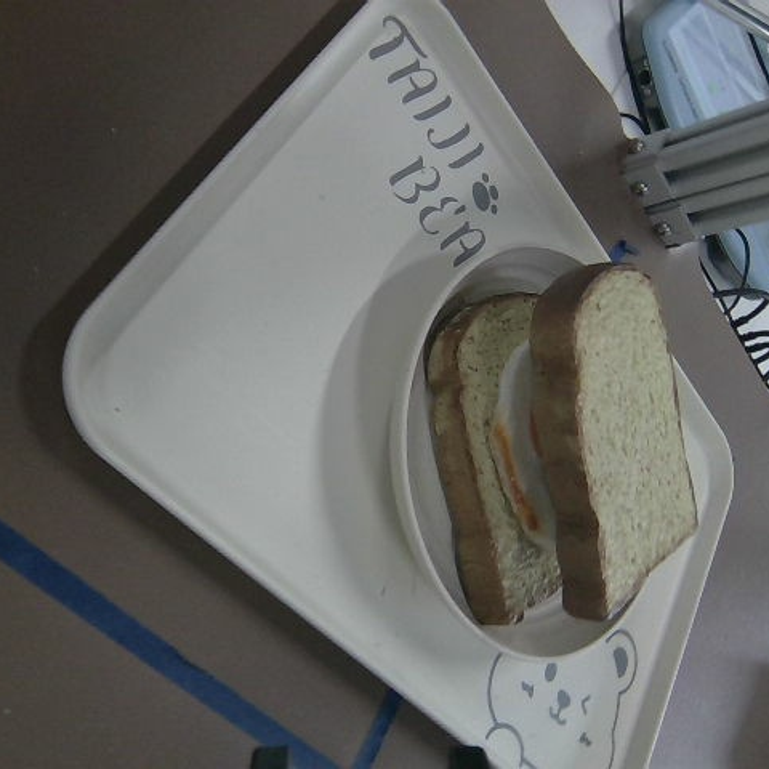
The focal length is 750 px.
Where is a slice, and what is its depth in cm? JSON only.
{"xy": [604, 399], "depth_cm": 31.5}
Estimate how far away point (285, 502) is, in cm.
28.8
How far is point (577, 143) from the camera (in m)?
0.42
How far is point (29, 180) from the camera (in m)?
0.24
